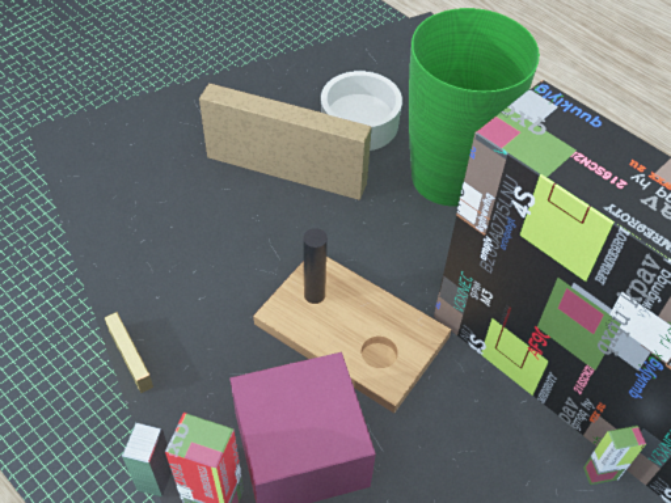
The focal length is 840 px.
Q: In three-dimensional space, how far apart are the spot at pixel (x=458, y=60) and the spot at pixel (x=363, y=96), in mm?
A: 115
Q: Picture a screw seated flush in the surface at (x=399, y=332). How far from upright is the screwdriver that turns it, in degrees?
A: 0
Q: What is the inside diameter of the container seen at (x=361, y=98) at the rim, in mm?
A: 58
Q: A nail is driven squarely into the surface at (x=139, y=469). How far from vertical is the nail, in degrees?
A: 90
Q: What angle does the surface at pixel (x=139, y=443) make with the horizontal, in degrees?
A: 0
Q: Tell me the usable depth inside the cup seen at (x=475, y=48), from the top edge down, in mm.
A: 130
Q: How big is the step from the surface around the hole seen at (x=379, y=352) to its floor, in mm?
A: 10
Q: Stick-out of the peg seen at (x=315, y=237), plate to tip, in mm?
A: 68
